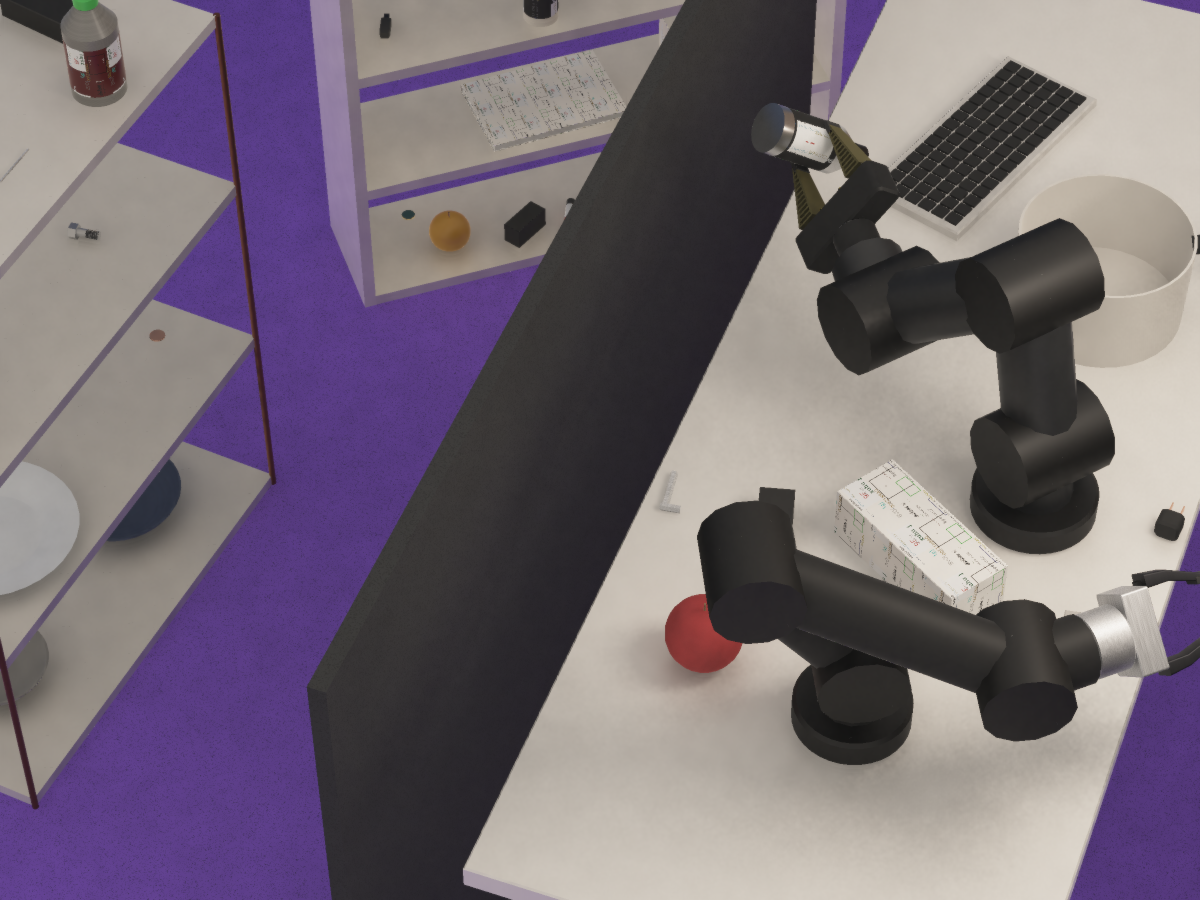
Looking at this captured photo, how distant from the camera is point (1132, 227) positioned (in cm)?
371.6

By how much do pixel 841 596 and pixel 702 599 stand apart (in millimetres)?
261

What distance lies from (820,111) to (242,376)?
980mm

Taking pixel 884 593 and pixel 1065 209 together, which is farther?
pixel 1065 209

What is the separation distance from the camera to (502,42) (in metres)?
4.606

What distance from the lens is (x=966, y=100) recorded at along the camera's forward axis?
3911mm

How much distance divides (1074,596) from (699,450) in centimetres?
44.6

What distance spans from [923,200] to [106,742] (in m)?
1.369

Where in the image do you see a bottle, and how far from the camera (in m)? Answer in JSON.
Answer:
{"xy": [795, 138], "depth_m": 3.555}

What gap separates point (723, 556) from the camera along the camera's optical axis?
121.02 inches

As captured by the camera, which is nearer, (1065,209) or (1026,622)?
(1026,622)

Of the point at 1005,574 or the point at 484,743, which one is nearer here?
the point at 1005,574

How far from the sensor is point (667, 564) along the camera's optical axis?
3.439 m

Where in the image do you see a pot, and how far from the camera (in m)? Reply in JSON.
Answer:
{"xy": [1131, 259], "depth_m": 3.740}

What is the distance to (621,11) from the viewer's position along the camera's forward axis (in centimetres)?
465.1

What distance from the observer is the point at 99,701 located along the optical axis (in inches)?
171.82

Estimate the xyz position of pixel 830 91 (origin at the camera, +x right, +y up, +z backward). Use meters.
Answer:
(0.351, 0.546, -4.891)

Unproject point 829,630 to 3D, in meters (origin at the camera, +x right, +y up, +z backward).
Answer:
(0.221, -0.174, -3.093)

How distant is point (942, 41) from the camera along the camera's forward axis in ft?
13.141
